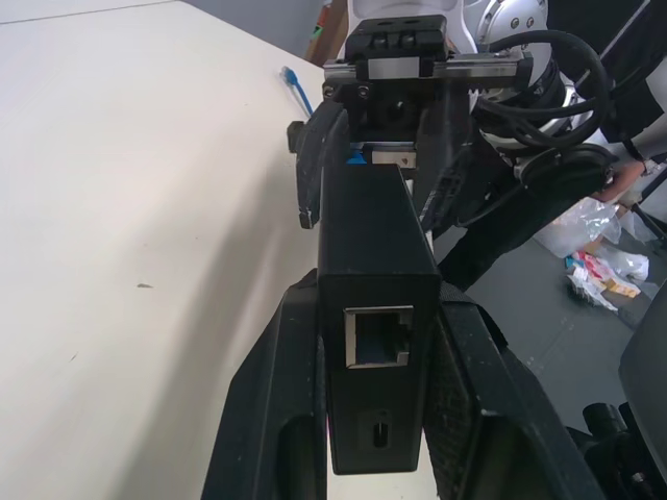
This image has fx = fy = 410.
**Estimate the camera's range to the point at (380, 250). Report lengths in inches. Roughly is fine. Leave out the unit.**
3

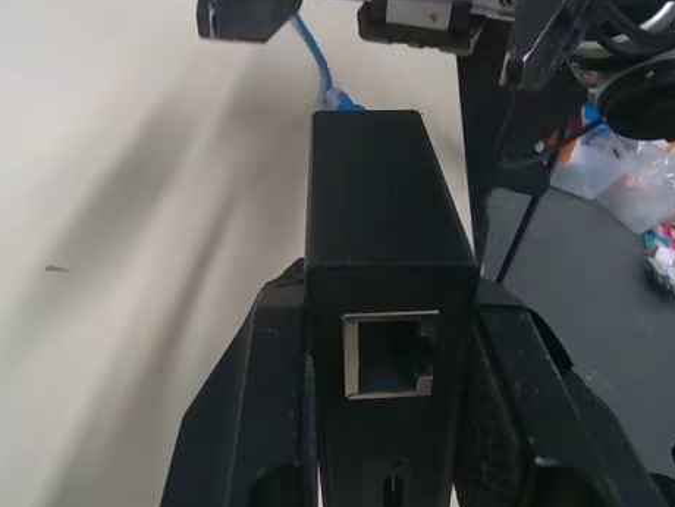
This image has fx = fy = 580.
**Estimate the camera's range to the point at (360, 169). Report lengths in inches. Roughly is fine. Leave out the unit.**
4

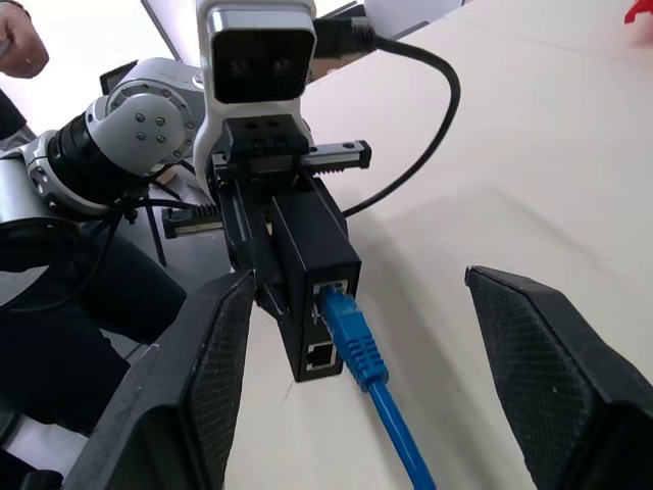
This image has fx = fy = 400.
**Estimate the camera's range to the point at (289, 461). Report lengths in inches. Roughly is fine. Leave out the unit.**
8

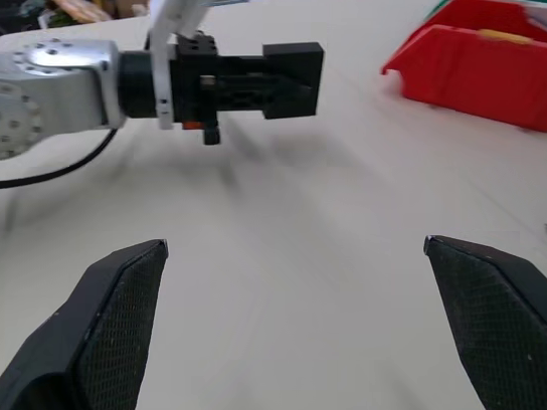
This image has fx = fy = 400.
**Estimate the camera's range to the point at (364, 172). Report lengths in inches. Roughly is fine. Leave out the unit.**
14

